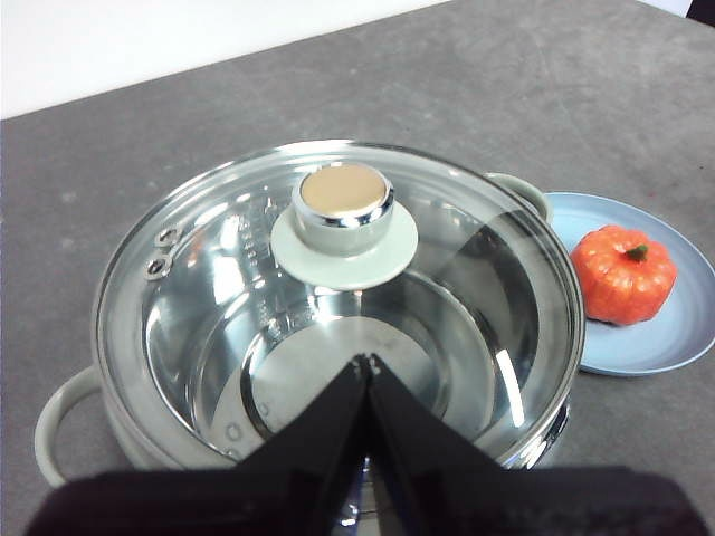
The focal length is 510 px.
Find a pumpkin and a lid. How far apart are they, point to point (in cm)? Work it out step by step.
Pumpkin: pixel (627, 270), depth: about 37.8 cm
Lid: pixel (219, 343), depth: about 31.7 cm
Gap across the image: about 28.9 cm
Depth gap = 37.8 - 31.7 = 6.1 cm
Straight-line distance = sqrt(gap across the image^2 + depth gap^2) = sqrt(28.9^2 + 6.1^2) = 29.5 cm
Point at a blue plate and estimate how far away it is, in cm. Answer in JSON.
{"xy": [664, 343], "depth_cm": 39.6}
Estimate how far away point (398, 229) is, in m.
0.237
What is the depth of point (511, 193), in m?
0.312
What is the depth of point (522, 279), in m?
0.287
